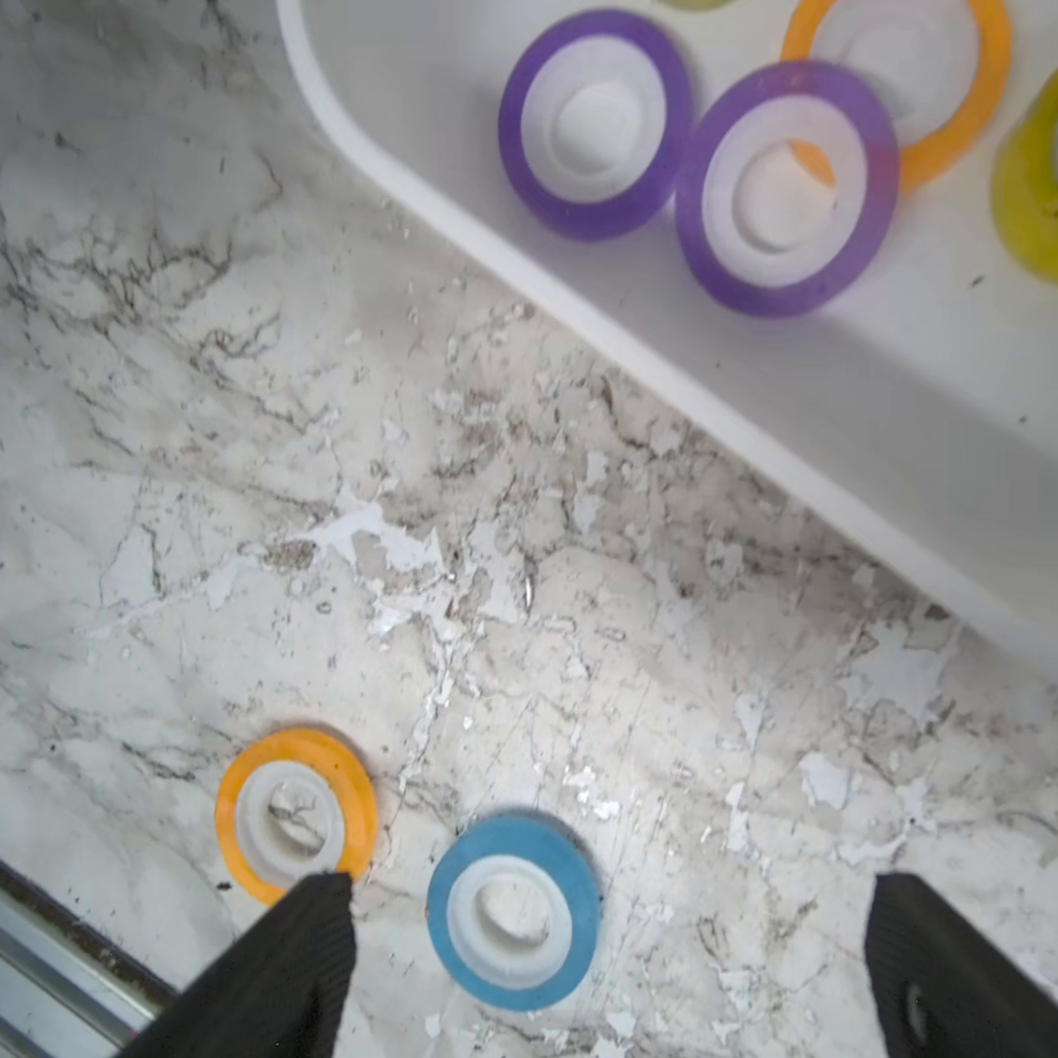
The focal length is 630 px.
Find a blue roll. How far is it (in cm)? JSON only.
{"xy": [516, 974], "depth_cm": 19.5}
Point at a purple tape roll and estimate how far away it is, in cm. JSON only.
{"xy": [597, 220], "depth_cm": 17.3}
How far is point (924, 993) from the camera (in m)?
0.081
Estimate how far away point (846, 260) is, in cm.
15.7
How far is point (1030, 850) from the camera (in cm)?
17.2
